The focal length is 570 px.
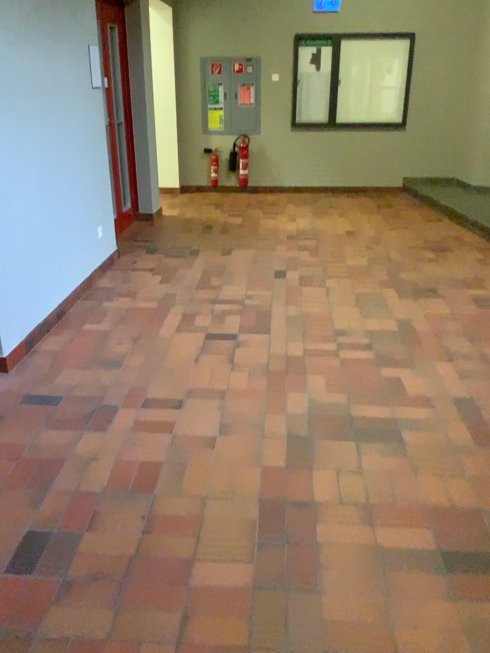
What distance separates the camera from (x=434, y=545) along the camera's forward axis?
196 centimetres

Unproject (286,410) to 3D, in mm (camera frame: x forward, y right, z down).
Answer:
(2768, 198, 402)

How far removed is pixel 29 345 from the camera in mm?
3410

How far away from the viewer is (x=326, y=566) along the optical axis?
6.14 ft

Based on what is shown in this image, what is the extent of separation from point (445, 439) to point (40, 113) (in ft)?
9.40

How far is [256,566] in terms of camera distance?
187 centimetres

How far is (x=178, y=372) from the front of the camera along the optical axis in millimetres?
3124

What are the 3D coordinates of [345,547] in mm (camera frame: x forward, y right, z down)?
(1946, 339, 745)

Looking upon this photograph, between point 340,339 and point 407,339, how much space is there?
16.3 inches

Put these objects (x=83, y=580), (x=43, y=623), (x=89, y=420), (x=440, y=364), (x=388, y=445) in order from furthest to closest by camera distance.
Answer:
1. (x=440, y=364)
2. (x=89, y=420)
3. (x=388, y=445)
4. (x=83, y=580)
5. (x=43, y=623)

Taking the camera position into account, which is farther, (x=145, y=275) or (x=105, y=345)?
(x=145, y=275)

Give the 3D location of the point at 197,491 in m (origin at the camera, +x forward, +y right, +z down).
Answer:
(2.21, -0.18, 0.63)

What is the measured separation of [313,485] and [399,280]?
2.69m

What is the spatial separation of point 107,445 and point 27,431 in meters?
0.41

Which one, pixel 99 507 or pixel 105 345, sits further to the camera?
pixel 105 345

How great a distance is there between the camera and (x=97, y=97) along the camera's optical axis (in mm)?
4398

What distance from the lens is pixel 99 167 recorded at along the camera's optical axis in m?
4.56

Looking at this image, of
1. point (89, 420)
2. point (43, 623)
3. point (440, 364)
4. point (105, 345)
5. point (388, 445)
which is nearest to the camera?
point (43, 623)

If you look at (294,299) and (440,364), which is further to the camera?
(294,299)

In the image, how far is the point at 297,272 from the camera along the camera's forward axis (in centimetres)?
474

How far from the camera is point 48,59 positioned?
347 cm

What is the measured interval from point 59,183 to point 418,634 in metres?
3.23

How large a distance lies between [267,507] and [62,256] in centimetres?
243
